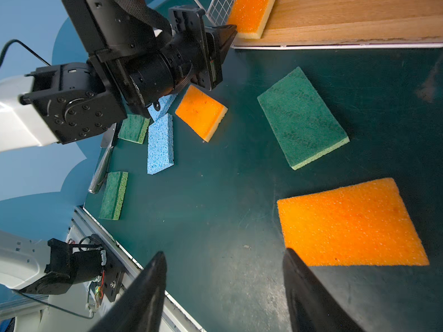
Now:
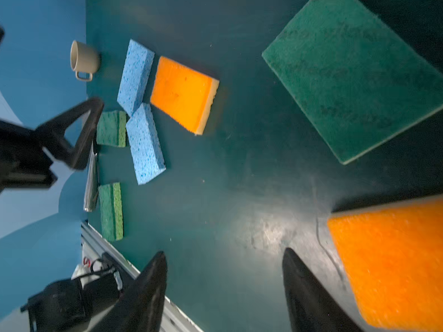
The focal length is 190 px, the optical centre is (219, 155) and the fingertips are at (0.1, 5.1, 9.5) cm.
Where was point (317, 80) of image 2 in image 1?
[284, 117]
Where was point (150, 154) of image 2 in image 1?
[164, 151]
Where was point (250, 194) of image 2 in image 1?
[234, 186]
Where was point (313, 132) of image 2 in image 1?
[279, 148]
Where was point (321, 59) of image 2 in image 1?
[288, 107]
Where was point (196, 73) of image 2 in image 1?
[213, 100]
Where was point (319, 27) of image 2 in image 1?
[290, 90]
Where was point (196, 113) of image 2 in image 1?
[207, 126]
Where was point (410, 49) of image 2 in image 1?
[328, 110]
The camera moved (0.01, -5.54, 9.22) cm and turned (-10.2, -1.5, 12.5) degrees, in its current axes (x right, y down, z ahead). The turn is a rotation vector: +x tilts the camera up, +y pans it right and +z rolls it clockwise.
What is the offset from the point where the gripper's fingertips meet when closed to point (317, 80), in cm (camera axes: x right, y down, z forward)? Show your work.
Match in image 1: (284, 117)
Lens distortion: small
Corrected for the turn = (284, 117) rotated by (10.2, 1.5, -12.5) degrees = (279, 65)
Parallax in x = 279 - 317 = -38 px
Pixels from centre = 279 - 219 = 60 px
Depth = (focal length * move right - pixels from centre * move ahead) / parallax = (190 * 0.01 - 60 * 9.22) / (-38) = (1.9 - 553.2) / (-38) = -551.3 / (-38) = 14.5 cm
Right of the camera ≈ 7.5 cm
Down from the camera ≈ -5.4 cm
From the fingertips = (right, down, depth) - fingertips = (7.5, -5.4, 14.5) - (0.1, 5.1, 9.5) = (7.4, -10.5, 5.0) cm
Would the fingertips close on that exact spot? no
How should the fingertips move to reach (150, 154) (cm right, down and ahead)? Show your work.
Match in image 1: (164, 151)
Lens distortion: small
Corrected for the turn = (164, 151) rotated by (10.2, 1.5, -12.5) degrees = (165, 129)
Parallax in y = 129 - 154 = -25 px
Pixels from centre = 129 - 155 = -26 px
Depth = (focal length * move down - pixels from centre * move ahead) / parallax = (190 * (-5.54) - (-26) * 9.22) / (-25) = (-1052.6 - (-239.72)) / (-25) = -812.88 / (-25) = 32.5 cm
Right of the camera = (x - centre x) * depth / focal length = (150 - 219) * 32.5 / 190 = -11.8 cm
Down from the camera = (y - centre y) * depth / focal length = (154 - 155) * 32.5 / 190 = -0.2 cm
From the fingertips = (right, down, depth) - fingertips = (-11.8, -0.2, 32.5) - (0.1, 5.1, 9.5) = (-11.9, -5.3, 23.0) cm
Would the fingertips close on that exact spot? no
